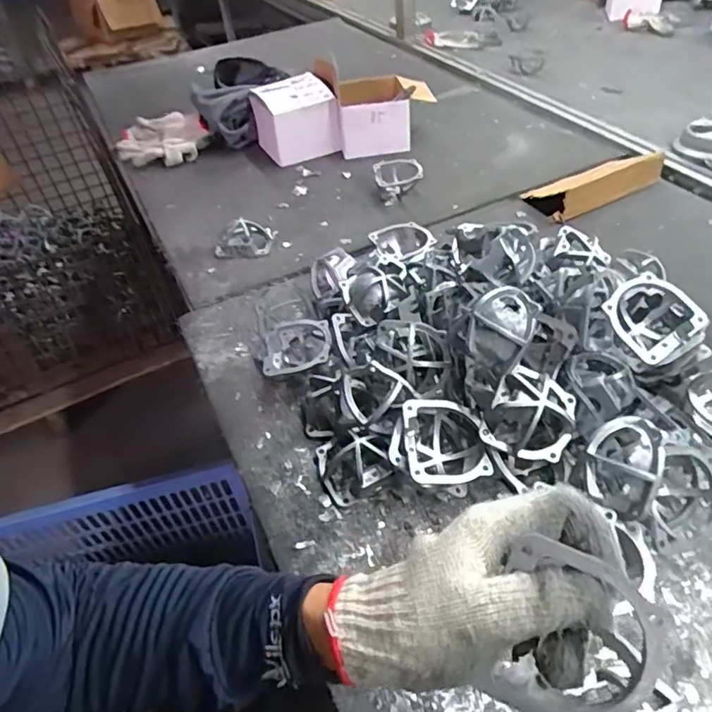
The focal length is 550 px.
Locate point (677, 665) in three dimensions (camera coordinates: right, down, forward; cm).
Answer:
(24.1, 23.2, 41.7)

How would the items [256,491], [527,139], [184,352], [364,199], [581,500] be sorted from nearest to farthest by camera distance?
[581,500] → [256,491] → [364,199] → [527,139] → [184,352]

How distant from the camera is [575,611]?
257mm

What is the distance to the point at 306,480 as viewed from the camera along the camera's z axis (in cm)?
56.1

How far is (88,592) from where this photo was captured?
0.349 metres

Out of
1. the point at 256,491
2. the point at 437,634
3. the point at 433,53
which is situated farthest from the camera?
the point at 433,53

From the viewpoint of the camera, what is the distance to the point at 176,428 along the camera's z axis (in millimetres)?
1659

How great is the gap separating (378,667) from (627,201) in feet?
2.749

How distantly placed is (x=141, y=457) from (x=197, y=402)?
0.238 metres

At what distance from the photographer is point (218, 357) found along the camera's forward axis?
2.282 ft

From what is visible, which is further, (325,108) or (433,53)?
(433,53)

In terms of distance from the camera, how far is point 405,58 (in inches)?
56.69

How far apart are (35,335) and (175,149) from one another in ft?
2.532

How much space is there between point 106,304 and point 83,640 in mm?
1396

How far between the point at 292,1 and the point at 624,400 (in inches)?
85.67

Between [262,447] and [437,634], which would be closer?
[437,634]

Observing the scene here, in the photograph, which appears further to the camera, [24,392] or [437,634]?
[24,392]

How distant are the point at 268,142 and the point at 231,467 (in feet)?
2.029

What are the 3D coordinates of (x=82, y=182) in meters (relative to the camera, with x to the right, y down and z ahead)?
(-0.954, -0.604, 1.936)

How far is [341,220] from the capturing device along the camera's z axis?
88.7cm

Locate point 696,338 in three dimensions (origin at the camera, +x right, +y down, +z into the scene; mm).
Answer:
(336, -17, 548)

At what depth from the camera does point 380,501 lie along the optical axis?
0.538m

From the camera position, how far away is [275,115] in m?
0.998
